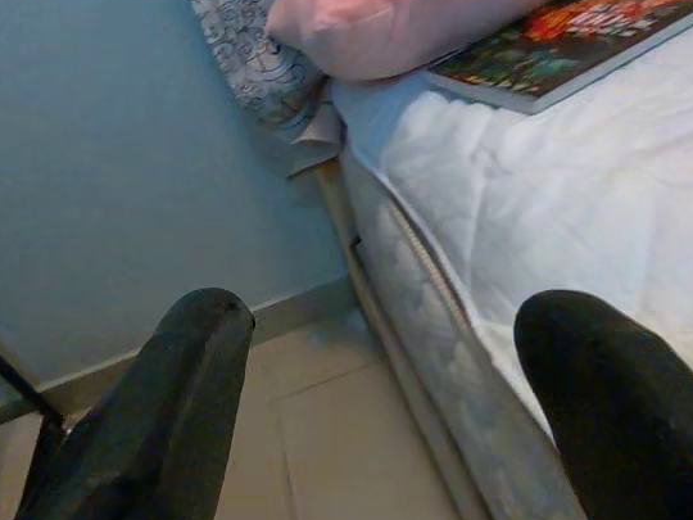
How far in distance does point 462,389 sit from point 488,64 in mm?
282

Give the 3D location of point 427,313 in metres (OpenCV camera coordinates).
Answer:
(0.064, 0.043, 0.409)

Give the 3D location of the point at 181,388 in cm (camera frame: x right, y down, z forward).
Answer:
(-2.2, 1.7, 6.8)

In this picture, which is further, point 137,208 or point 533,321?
point 137,208

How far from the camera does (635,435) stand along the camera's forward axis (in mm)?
68

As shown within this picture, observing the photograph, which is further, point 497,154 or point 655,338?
point 497,154

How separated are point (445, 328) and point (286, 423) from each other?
0.681 m

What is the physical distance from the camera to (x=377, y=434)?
89.6cm

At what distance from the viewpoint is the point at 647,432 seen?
66 millimetres

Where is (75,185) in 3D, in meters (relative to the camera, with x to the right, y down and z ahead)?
(-0.470, -0.128, 0.898)

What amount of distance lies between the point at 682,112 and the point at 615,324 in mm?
338

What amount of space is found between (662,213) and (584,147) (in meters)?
0.088

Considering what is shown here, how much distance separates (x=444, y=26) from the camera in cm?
46.8

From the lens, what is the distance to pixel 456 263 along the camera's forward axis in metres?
0.358

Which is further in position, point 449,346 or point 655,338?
point 449,346

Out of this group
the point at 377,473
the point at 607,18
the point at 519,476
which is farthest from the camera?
the point at 377,473

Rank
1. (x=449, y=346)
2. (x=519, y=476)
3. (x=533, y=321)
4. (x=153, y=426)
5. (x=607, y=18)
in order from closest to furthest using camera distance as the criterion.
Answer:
(x=153, y=426) < (x=533, y=321) < (x=519, y=476) < (x=449, y=346) < (x=607, y=18)

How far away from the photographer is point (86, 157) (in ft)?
2.890

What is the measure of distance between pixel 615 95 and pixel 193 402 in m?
0.416

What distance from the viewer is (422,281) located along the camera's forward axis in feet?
1.333

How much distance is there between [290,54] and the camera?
2.232 ft

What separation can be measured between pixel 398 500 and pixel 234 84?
0.666 metres

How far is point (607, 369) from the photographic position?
2.93 inches
